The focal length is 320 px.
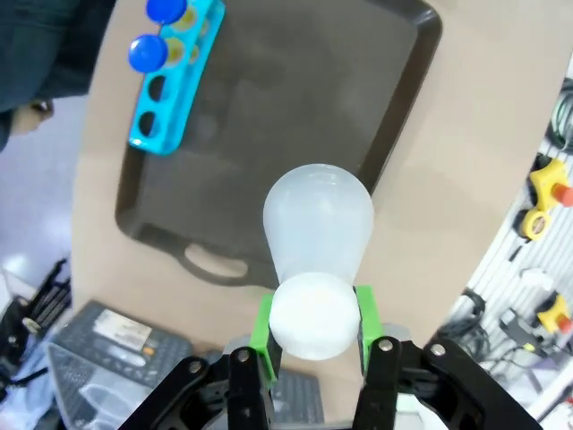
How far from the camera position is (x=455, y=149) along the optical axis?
0.365 m

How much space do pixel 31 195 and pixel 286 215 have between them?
181.1 centimetres

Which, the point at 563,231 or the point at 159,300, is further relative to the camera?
the point at 563,231

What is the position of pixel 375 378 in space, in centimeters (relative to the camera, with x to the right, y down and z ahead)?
(2.6, 4.8, 8.8)

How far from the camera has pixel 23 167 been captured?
1.292m

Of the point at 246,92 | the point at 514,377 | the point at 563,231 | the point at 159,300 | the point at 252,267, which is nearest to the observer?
the point at 246,92

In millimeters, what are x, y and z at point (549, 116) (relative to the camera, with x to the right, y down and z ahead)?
(368, -147, 338)

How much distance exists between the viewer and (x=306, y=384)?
1.622 ft

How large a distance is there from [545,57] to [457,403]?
1.541 ft

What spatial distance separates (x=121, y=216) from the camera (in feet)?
1.252

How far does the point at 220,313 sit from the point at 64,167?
1.347 metres

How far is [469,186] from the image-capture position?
0.384 meters

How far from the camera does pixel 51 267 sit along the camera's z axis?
1.529 metres

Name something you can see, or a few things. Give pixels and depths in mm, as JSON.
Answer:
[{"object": "flask", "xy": [318, 220], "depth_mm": 184}, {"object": "tray", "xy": [295, 107], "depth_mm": 348}]

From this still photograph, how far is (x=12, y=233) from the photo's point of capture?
1450mm

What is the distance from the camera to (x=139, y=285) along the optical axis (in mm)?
452

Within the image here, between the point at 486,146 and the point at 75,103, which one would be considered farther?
the point at 75,103

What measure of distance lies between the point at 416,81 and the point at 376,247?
0.217m
